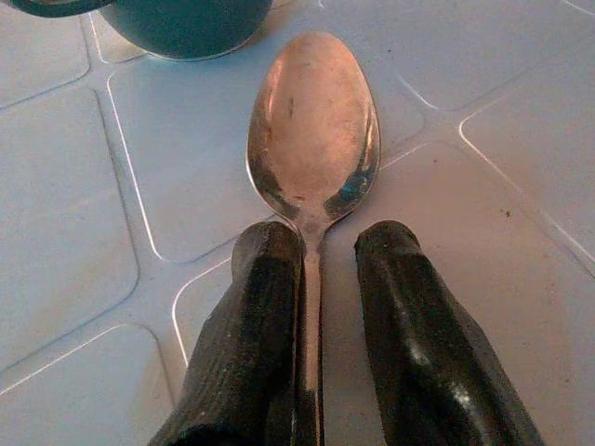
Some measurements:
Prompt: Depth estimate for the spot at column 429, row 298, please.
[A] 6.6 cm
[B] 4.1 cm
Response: [A]

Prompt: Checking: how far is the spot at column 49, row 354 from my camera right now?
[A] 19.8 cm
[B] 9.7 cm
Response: [B]

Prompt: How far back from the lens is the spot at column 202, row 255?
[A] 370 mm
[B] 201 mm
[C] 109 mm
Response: [C]

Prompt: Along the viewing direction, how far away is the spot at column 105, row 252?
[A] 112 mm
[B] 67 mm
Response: [A]

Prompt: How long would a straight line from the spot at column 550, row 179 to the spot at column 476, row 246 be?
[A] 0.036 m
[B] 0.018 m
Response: [A]

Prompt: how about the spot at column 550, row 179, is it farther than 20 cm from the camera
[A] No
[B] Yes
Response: [A]

